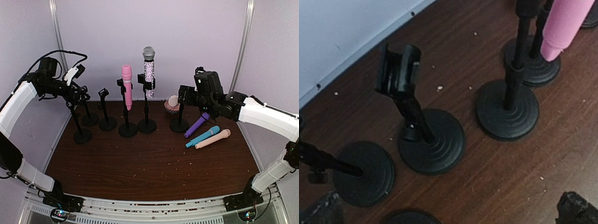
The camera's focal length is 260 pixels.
Would the gripper still be short of the pink microphone located at x=572, y=16 after advancing 30cm in the direction it points?
no

Figure out whether the pink microphone located at x=572, y=16 lies left or right of the hand.
right

